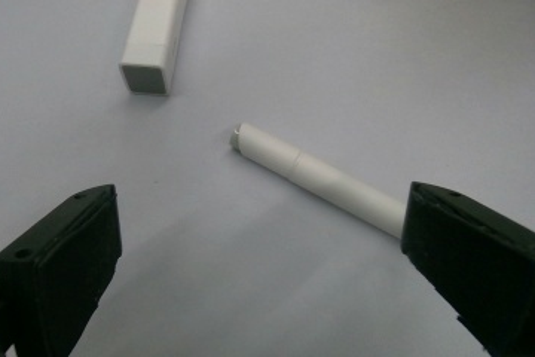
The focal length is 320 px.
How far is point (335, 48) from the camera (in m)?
0.169
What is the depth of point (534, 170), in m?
0.141
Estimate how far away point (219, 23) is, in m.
0.174
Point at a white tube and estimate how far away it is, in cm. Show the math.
Location: (306, 171)
Edge pixels: (312, 192), (327, 164)
Apparent size = sqrt((327 - 312)^2 + (192 - 164)^2) = 32 px
Physical size: about 1.3 cm
Distance from the camera = focal length * physical size / apparent size = 320 * 1.3 / 32 = 13.0 cm
